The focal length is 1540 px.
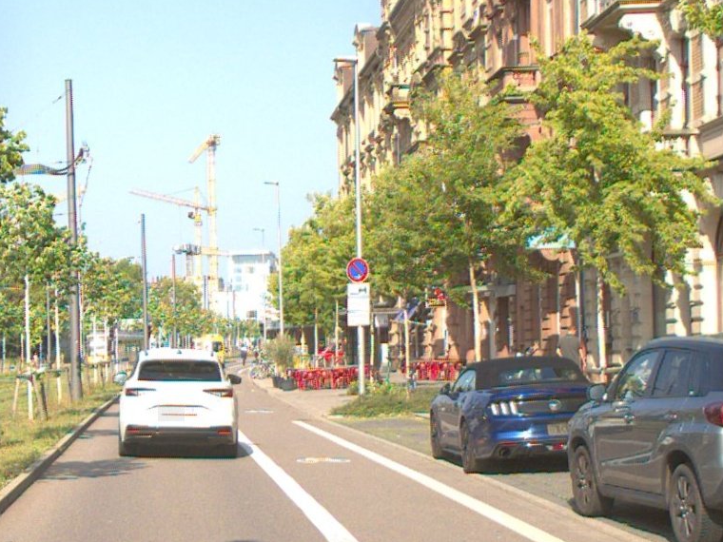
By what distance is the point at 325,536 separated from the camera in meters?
12.6

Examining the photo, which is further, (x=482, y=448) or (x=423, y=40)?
(x=423, y=40)

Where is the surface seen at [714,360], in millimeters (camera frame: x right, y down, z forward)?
(2716, 676, 12299)

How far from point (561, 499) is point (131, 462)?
6.60 meters

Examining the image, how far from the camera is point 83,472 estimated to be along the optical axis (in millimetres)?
18294

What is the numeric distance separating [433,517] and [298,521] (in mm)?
1300

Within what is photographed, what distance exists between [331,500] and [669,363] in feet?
13.0

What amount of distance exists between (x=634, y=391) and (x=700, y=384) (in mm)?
1158

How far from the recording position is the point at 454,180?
3412cm

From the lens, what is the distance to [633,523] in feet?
44.6

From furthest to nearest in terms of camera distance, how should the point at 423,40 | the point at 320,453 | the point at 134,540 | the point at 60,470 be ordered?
1. the point at 423,40
2. the point at 320,453
3. the point at 60,470
4. the point at 134,540

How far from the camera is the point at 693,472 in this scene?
12.4 metres

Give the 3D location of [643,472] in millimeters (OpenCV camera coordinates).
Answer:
(2411, 1654, 13513)

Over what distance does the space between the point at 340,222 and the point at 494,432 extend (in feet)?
111

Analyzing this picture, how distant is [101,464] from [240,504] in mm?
5014

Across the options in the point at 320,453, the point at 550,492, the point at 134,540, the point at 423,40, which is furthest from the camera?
the point at 423,40

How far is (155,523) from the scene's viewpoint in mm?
13309

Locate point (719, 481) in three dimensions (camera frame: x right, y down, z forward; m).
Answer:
(2.67, 1.51, 11.87)

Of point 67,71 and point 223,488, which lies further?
point 67,71

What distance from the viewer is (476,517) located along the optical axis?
14.2m

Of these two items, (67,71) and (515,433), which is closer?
(515,433)

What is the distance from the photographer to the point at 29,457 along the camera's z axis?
760 inches

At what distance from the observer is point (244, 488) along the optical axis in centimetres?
1663
